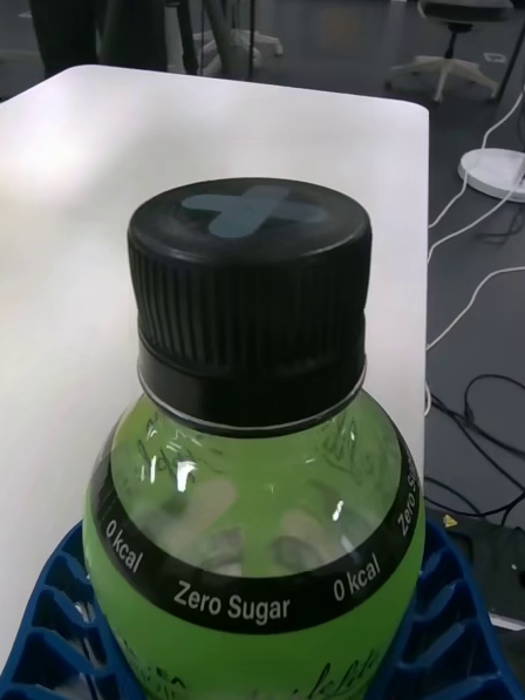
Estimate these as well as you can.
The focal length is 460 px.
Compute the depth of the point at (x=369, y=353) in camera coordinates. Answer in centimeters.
34.4 centimeters

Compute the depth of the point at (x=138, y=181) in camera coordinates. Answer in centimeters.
51.2 centimeters

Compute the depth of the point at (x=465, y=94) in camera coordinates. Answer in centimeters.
293.9 centimeters

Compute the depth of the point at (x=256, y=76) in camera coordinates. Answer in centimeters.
314.8 centimeters

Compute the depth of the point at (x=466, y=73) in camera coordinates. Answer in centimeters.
293.1 centimeters

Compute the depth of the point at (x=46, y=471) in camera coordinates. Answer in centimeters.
26.6 centimeters

